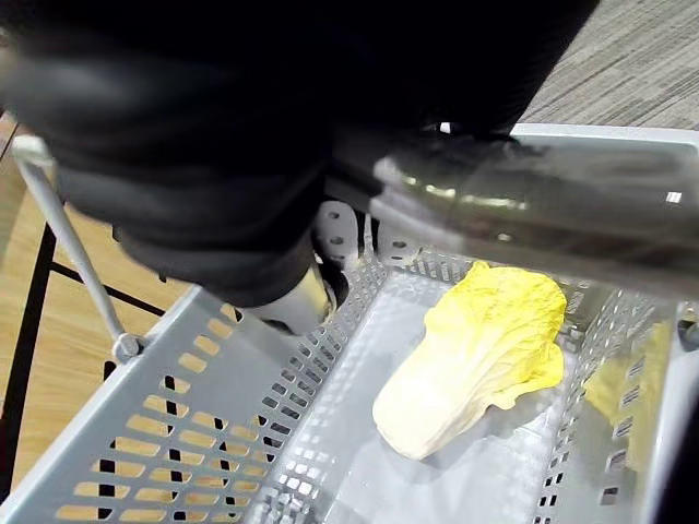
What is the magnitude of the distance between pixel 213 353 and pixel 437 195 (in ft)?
0.694

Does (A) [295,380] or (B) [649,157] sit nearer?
(B) [649,157]

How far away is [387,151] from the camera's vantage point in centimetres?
6.1

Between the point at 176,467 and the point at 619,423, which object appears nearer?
the point at 619,423

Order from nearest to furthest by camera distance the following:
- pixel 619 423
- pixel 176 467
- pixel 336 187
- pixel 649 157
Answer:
pixel 649 157 → pixel 336 187 → pixel 619 423 → pixel 176 467

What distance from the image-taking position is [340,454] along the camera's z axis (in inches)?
12.03

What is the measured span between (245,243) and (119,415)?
0.593ft

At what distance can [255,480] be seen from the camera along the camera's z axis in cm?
29.6

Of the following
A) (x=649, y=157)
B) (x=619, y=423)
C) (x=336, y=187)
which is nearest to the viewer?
(x=649, y=157)

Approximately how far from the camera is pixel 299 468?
0.308 meters

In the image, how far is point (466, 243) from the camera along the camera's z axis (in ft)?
0.193

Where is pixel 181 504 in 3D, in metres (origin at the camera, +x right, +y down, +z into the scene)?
(-0.113, 0.163, 0.233)

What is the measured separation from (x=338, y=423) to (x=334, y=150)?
306 mm

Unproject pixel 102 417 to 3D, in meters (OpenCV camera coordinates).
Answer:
(-0.131, 0.078, 0.180)

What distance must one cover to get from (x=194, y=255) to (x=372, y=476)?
28.9 centimetres

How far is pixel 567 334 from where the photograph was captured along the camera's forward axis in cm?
27.2

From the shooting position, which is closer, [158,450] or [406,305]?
[158,450]

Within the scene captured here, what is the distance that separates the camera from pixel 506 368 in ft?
0.801

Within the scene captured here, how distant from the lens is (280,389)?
29.6 centimetres

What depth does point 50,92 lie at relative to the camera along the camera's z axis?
0.044 meters

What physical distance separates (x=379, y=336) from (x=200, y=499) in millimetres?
206

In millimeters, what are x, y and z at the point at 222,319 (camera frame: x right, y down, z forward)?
(-82, 31, 227)

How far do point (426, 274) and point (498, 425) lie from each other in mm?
153
